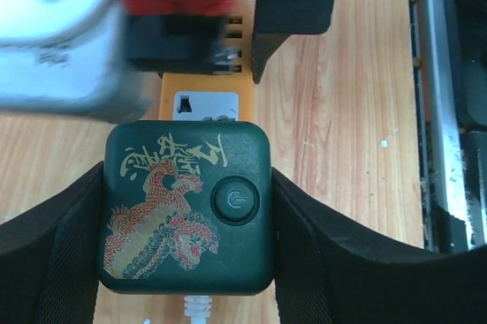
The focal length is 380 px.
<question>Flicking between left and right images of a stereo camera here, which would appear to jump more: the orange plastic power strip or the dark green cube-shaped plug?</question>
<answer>the dark green cube-shaped plug</answer>
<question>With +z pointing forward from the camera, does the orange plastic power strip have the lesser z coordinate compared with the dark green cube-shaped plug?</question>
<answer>no</answer>
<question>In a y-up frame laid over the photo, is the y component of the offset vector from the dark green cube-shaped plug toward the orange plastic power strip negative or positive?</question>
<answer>positive</answer>
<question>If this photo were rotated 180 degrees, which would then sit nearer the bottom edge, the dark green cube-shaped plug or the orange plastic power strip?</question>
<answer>the orange plastic power strip</answer>
